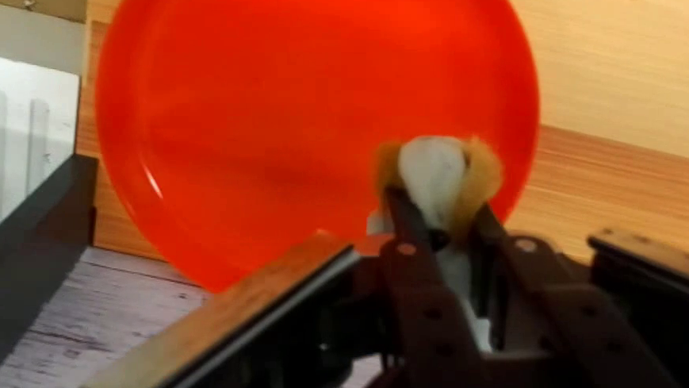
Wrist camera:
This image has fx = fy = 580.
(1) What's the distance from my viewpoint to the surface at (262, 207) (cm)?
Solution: Roughly 27.4cm
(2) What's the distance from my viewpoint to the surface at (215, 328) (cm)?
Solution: Roughly 9.8cm
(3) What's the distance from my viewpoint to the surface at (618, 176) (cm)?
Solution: Roughly 27.0cm
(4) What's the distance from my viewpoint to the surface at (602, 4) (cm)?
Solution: Roughly 23.9cm
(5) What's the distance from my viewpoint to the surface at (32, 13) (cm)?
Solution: Roughly 34.8cm
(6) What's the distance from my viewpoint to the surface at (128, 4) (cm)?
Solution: Roughly 22.6cm
